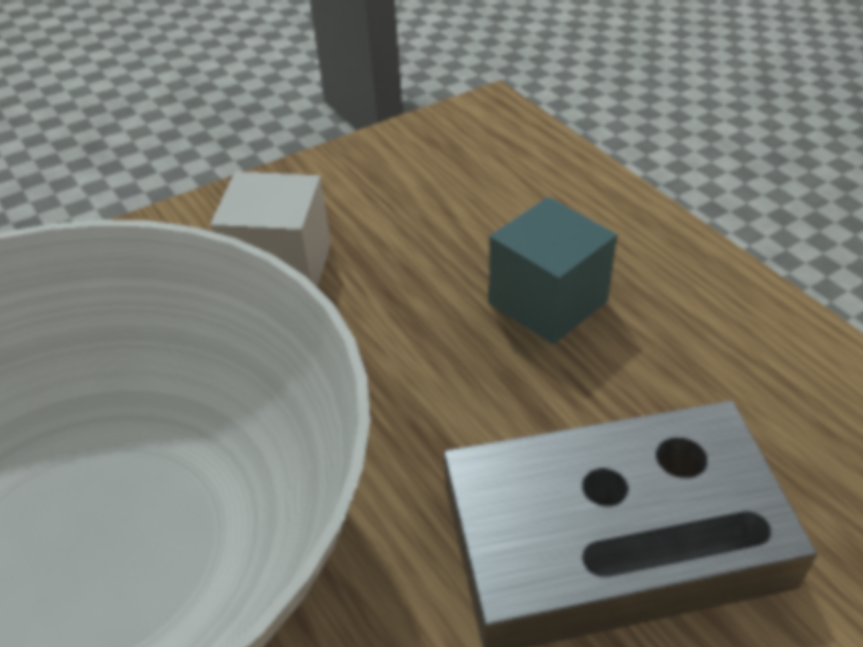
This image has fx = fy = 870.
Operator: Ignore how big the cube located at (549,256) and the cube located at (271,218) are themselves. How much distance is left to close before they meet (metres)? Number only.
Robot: 0.074
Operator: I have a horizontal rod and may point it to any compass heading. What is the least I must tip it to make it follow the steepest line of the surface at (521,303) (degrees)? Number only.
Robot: 90
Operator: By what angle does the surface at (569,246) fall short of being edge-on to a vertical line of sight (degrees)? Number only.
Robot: 90
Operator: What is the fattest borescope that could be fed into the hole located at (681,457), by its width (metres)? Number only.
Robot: 0.017
